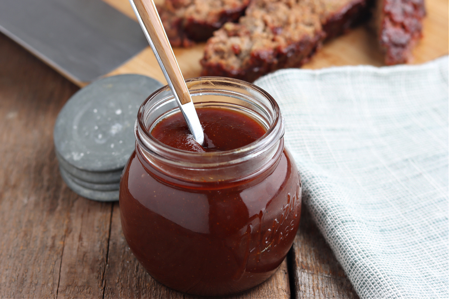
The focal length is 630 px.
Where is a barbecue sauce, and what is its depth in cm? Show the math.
Location: (210, 211)
Edge pixels: (122, 229), (300, 194)
Size in the image = √((300 - 122)² + (229 - 194)²) = 181 px
Actual size ≈ 8.7 cm
Distance from the camera = focal length × actual size / size in the image = 630 × 8.7 / 181 = 30.3 cm
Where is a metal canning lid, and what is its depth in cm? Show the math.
Location: (100, 132)
Edge pixels: (72, 189), (127, 74)
Size in the image = √((127 - 72)² + (189 - 74)²) = 127 px
Actual size ≈ 8.1 cm
Distance from the camera = focal length × actual size / size in the image = 630 × 8.1 / 127 = 40.2 cm
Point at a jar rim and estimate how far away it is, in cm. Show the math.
Location: (210, 156)
Edge pixels: (134, 129), (283, 123)
Size in the image = √((283 - 134)² + (129 - 123)²) = 149 px
Actual size ≈ 6.8 cm
Distance from the camera = focal length × actual size / size in the image = 630 × 6.8 / 149 = 28.8 cm
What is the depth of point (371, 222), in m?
0.361
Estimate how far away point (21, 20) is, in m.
0.510
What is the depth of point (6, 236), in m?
0.370
